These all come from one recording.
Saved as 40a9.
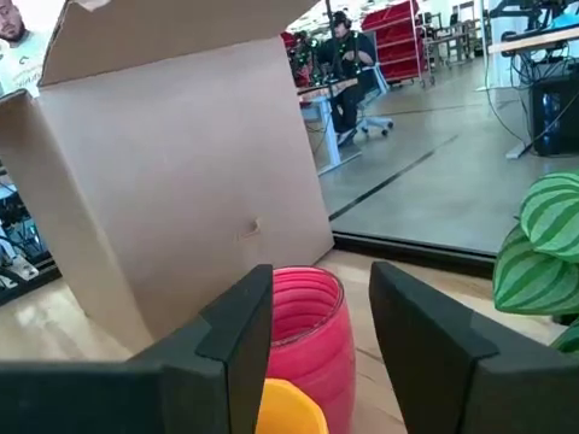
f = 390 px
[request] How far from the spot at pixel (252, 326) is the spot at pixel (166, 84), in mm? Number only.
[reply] 331
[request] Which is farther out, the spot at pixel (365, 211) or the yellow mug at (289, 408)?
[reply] spot at pixel (365, 211)
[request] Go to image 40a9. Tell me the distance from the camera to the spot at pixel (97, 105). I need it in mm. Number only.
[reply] 317
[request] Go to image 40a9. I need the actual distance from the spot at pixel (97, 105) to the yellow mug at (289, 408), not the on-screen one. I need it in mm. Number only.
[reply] 276
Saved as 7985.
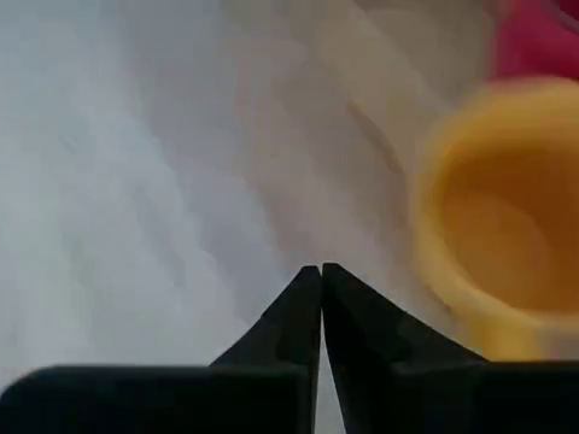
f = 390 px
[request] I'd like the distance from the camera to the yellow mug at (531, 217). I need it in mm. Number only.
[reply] 211
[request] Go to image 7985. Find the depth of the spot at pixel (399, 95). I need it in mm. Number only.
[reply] 243
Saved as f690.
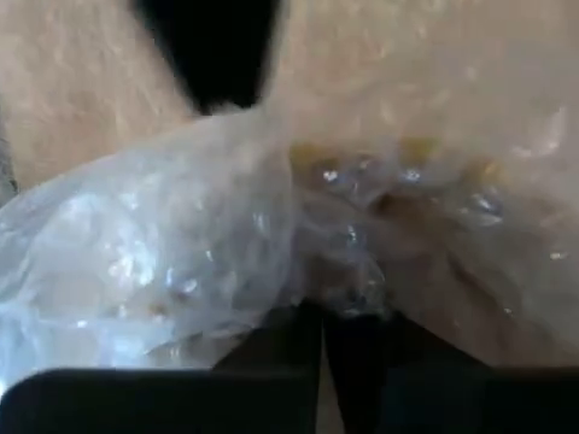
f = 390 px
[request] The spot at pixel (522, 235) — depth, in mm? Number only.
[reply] 122
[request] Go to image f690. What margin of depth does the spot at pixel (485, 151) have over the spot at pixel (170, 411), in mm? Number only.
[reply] 89
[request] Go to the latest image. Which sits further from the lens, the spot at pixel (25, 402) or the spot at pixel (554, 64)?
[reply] spot at pixel (554, 64)
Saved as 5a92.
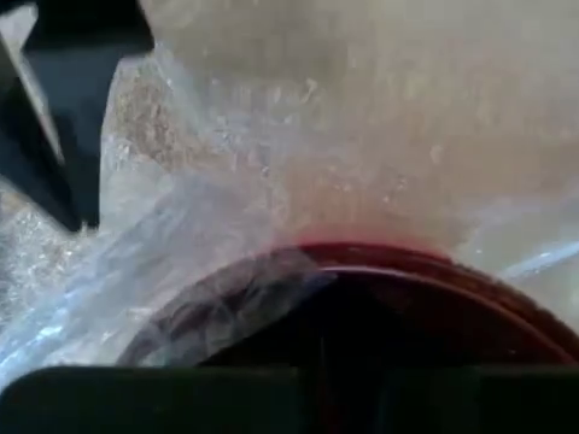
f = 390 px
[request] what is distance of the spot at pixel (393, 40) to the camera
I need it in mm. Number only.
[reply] 142
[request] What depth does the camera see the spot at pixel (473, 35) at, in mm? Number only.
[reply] 136
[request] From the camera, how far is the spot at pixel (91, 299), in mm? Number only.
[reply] 174
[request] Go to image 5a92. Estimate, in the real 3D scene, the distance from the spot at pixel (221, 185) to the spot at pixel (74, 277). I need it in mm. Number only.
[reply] 81
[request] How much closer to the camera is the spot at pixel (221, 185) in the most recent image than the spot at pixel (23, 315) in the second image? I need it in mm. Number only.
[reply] 79
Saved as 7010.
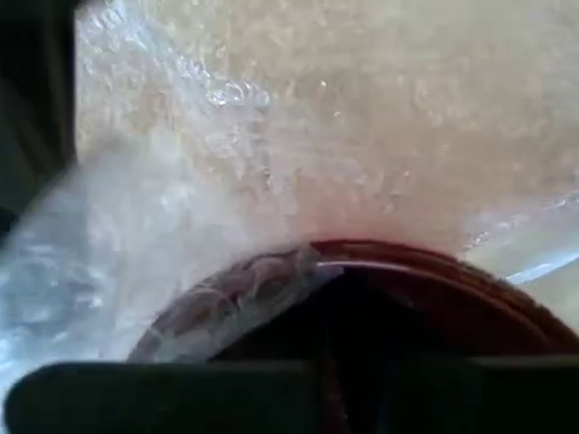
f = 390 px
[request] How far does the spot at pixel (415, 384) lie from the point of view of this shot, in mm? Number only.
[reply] 49
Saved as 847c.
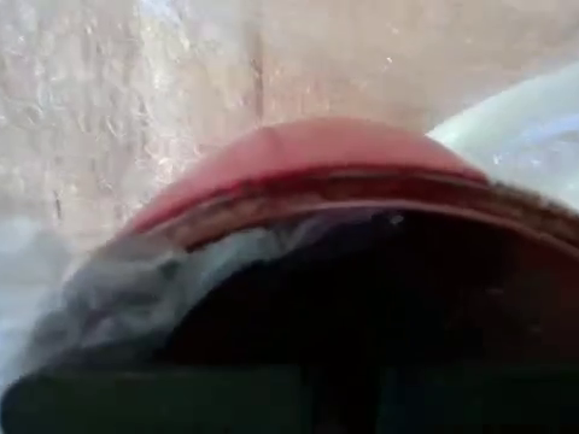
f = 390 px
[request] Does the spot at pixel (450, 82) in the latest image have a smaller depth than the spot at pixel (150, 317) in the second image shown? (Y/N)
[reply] Y.
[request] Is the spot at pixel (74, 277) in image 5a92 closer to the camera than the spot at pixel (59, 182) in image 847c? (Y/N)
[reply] N.
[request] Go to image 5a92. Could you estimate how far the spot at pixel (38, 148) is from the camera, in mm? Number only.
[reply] 111
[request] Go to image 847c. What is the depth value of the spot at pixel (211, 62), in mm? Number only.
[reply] 126
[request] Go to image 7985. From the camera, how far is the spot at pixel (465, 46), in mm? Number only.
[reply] 247
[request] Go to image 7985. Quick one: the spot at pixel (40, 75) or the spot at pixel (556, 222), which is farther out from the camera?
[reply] spot at pixel (40, 75)
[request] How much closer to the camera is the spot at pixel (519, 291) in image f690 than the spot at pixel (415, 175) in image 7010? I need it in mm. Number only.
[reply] 25
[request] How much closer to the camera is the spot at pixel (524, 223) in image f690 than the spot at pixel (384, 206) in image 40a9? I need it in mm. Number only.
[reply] 2237
